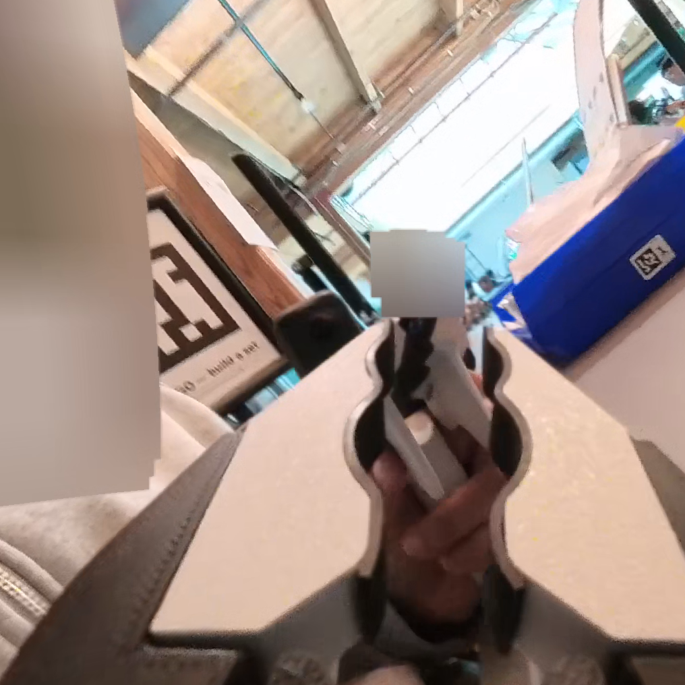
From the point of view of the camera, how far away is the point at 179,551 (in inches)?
3.01

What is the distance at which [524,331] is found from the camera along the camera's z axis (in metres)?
0.603

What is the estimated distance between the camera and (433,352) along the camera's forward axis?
19.9cm

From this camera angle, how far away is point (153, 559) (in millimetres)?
76

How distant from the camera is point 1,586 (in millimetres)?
198

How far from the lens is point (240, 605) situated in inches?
2.67

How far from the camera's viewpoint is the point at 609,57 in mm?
1125

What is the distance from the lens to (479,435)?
0.209m

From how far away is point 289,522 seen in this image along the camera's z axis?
78 mm
